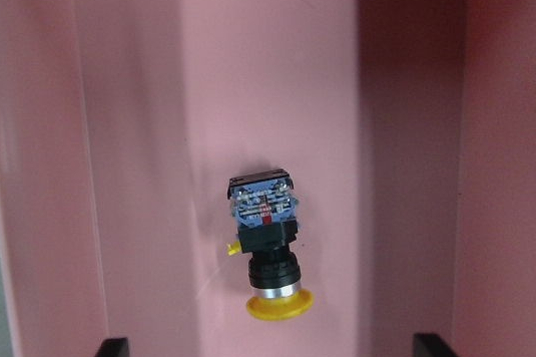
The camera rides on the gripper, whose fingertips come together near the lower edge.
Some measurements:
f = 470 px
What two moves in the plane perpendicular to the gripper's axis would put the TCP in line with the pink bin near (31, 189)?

You'd move 3.8 in to the left and 1.9 in up.

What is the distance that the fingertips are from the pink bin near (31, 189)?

4.6 in, roughly.

